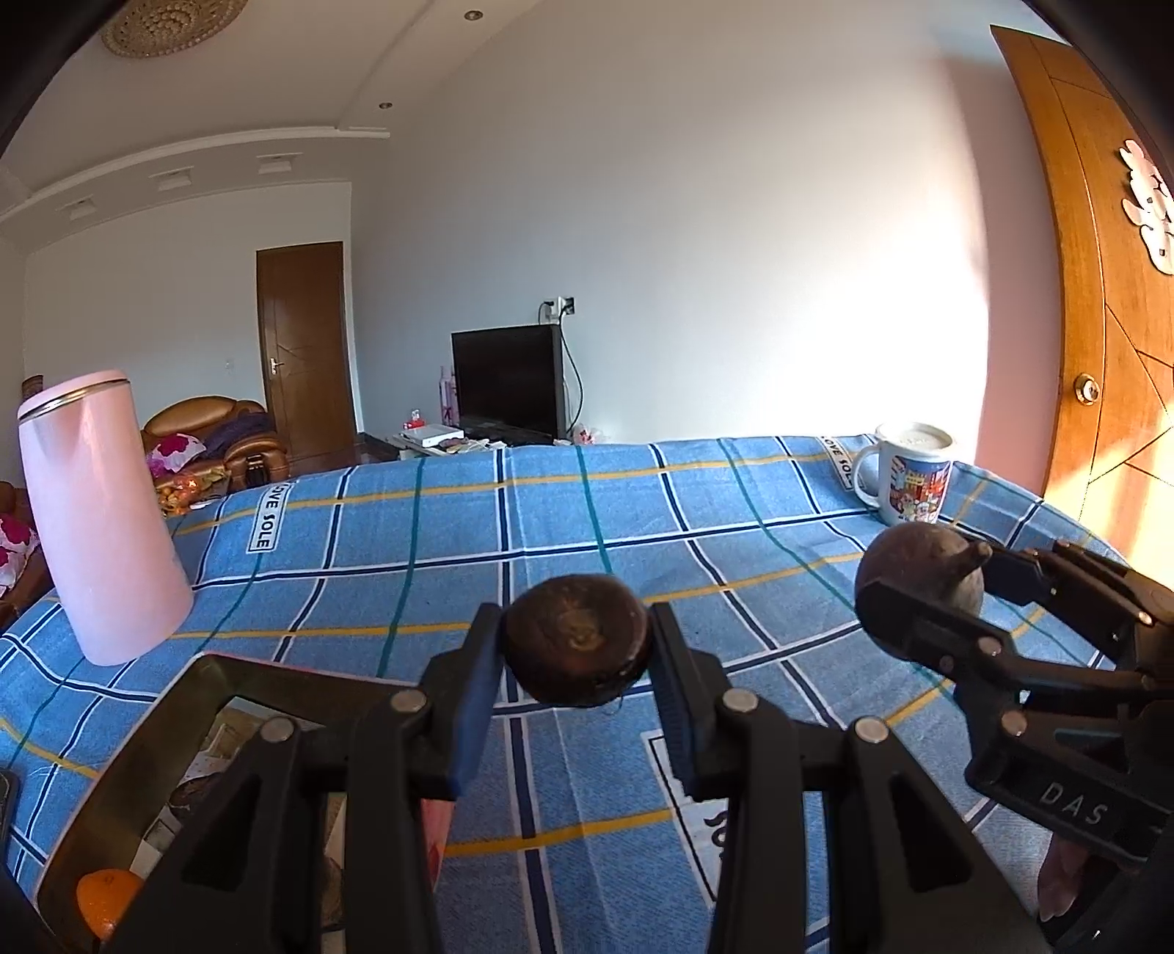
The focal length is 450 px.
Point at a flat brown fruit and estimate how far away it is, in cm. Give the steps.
Location: (577, 638)
Opposite edges: (502, 640), (650, 640)
Apparent size = 650 − 502 = 148 px
True size ≈ 3.5 cm
Depth = focal length × true size / apparent size = 450 × 3.5 / 148 = 10.6 cm
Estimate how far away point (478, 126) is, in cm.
173.4
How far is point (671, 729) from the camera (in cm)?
8.2
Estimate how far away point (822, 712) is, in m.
0.19
